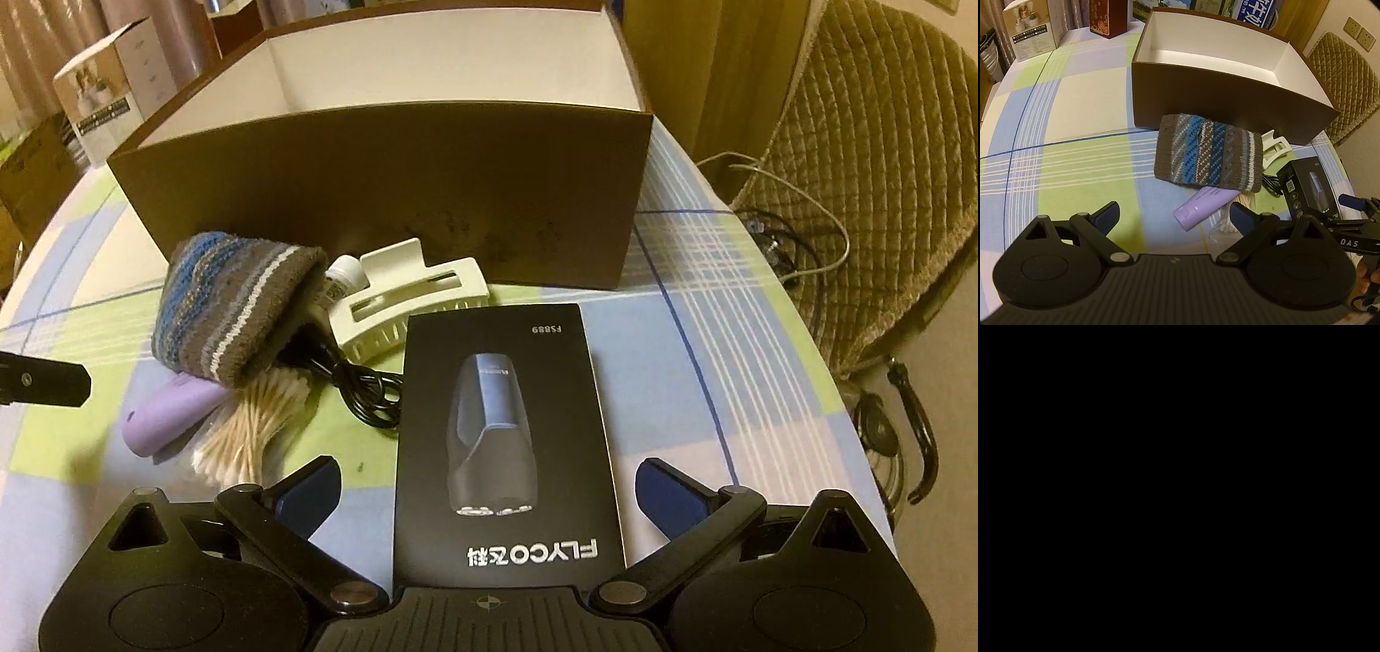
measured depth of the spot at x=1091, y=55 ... 36.5 centimetres.
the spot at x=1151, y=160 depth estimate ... 26.4 centimetres.
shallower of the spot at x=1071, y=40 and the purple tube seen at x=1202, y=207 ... The purple tube seen at x=1202, y=207.
